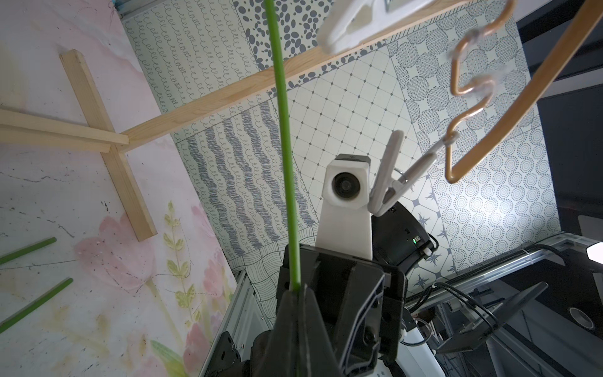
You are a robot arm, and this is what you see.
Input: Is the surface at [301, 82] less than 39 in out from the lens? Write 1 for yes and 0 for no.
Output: 1
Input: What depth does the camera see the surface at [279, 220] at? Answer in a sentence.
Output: The surface at [279, 220] sits about 24.5 in away.
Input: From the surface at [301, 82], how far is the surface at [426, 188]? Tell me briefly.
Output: About 17.8 in.
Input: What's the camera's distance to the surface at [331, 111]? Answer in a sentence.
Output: That's 23.1 in.
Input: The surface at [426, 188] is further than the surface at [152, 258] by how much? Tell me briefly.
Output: 11.3 in more distance.
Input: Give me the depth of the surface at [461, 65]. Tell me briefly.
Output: Around 22.6 in.
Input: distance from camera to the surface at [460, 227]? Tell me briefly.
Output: 25.0 in.
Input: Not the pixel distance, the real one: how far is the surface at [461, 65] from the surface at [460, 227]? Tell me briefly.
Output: approx 17.0 in
